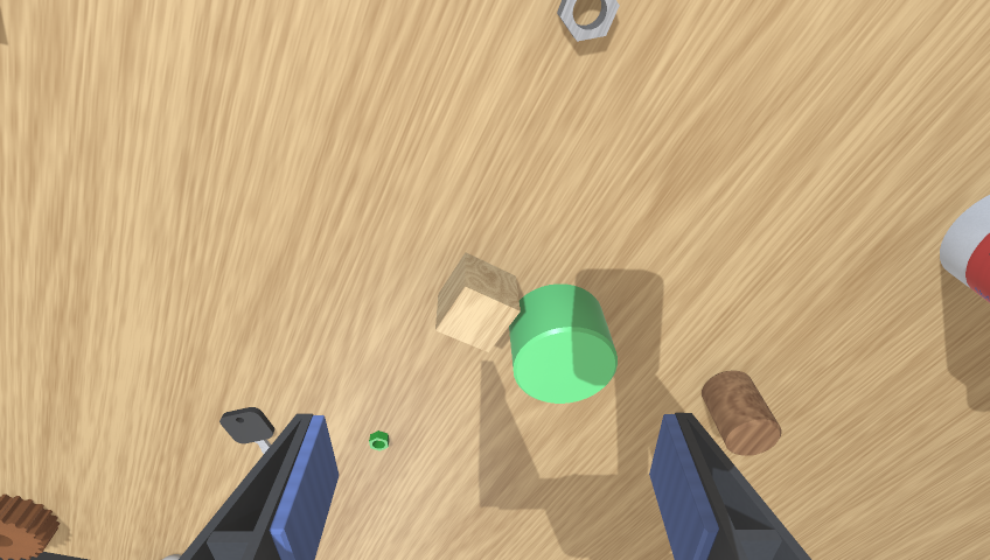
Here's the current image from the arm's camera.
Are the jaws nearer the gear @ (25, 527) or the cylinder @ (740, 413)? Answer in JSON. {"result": "cylinder"}
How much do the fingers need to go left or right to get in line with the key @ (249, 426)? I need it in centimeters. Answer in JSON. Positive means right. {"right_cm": -12.7}
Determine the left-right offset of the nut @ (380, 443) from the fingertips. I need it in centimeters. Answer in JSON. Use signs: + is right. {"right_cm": -6.2}
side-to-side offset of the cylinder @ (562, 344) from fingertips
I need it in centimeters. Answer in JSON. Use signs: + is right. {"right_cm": 2.7}
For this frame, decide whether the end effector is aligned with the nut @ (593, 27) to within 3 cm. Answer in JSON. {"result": false}
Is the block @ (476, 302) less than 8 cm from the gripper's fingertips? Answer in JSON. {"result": false}
